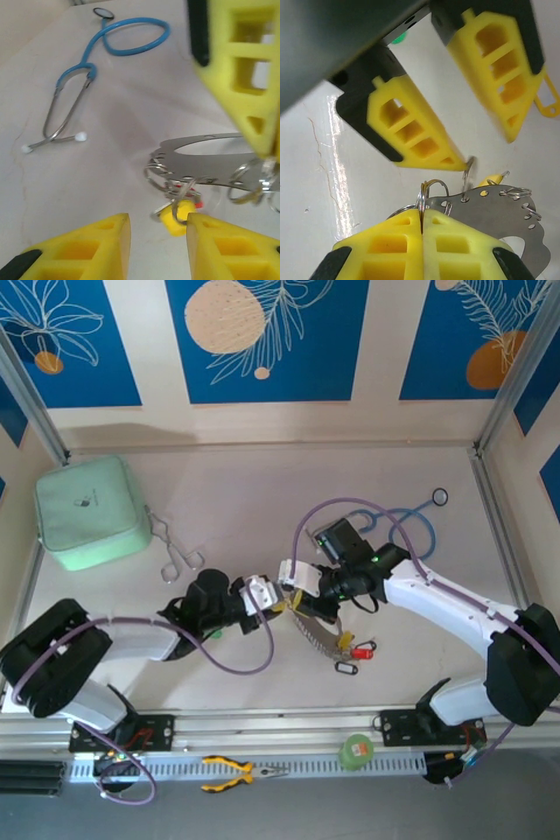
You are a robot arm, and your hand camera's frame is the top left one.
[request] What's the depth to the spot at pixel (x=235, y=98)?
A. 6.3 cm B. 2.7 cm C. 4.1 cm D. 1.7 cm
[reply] A.
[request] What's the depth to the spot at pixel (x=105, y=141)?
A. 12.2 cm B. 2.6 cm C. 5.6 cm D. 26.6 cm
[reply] D.
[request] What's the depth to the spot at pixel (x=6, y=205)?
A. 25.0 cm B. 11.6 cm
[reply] A.
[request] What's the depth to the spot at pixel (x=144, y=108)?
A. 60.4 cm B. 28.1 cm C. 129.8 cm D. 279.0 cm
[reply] B.
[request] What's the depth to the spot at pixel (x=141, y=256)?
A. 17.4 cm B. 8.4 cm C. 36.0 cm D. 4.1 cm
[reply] A.
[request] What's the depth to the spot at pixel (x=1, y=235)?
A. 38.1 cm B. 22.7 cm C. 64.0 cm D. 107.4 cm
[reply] B.
